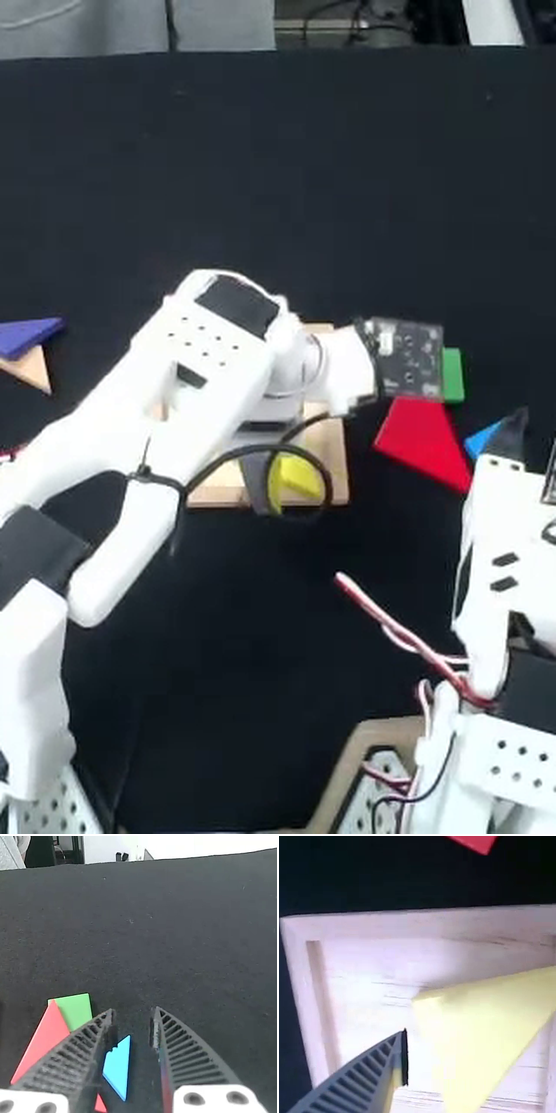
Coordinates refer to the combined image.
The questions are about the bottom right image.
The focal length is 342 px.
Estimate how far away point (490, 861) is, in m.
0.13
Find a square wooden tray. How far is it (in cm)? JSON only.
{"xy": [295, 986], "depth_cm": 16.3}
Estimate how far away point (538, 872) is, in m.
0.12
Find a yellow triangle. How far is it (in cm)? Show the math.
Location: (491, 1032)
Edge pixels: (448, 986), (526, 1048)
Size in the image = √((526 - 448)² + (1048 - 986)²) = 100 px
Physical size ≈ 3.9 cm
Distance = focal length × physical size / size in the image = 342 × 3.9 / 100 = 13.3 cm
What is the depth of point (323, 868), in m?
0.14
